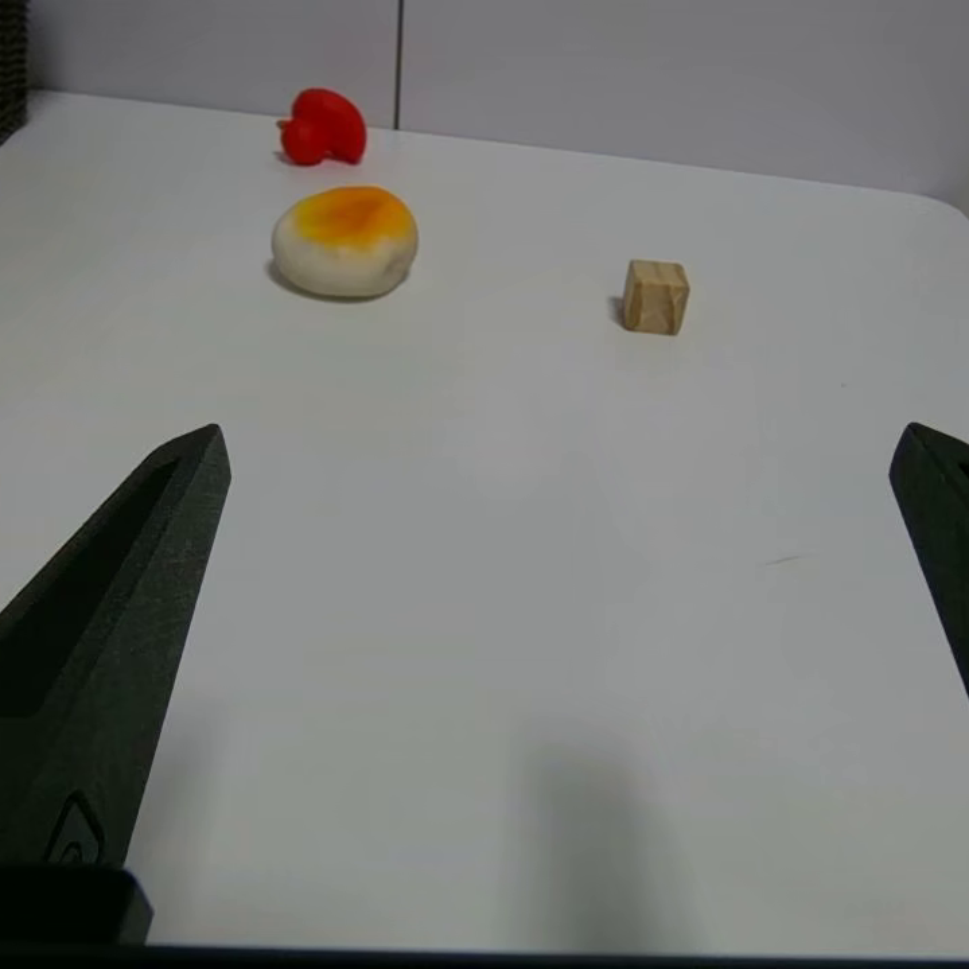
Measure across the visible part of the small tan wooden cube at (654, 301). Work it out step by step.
True size ≈ 3.1 cm
Edge pixels: (651, 333), (659, 263)
Size in the image = √((659 - 651)² + (333 - 263)²) = 70 px
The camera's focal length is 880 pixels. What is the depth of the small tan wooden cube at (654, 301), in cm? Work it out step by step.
Distance = focal length · true size / size in the image = 880 · 3.1 / 70 = 39.0 cm
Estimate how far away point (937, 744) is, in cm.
23.4
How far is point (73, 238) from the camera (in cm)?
41.9
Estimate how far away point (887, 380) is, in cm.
39.6
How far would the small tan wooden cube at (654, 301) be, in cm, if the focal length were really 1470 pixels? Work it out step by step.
Distance = focal length · true size / size in the image = 1470 · 3.1 / 70 = 65.1 cm
